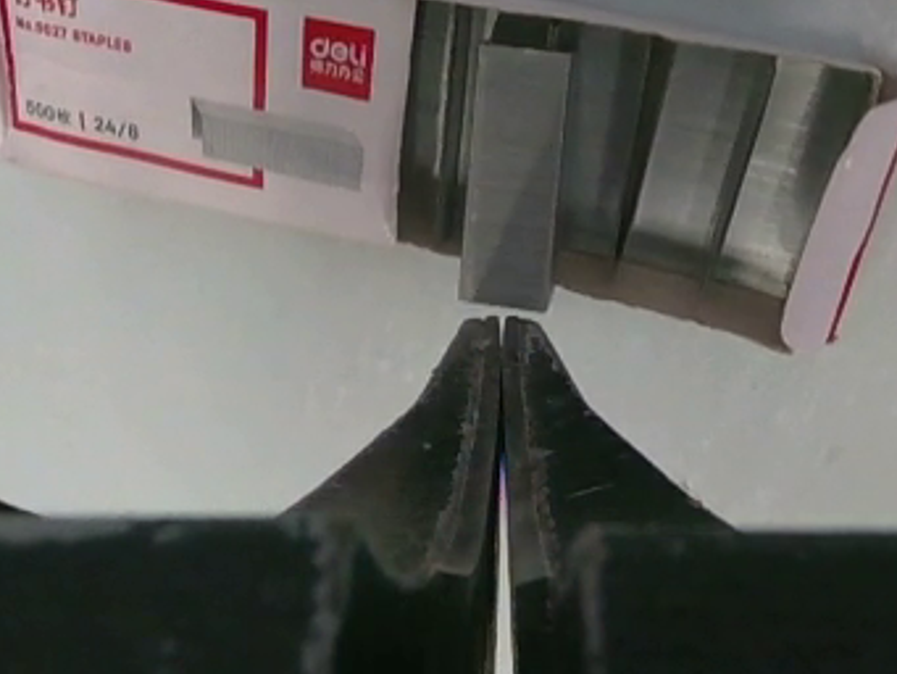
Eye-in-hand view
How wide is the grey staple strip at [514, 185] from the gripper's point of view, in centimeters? 1.2 cm.
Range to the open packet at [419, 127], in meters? 0.138 m.
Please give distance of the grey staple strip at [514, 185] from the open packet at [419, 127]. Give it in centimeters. 1.5 cm.
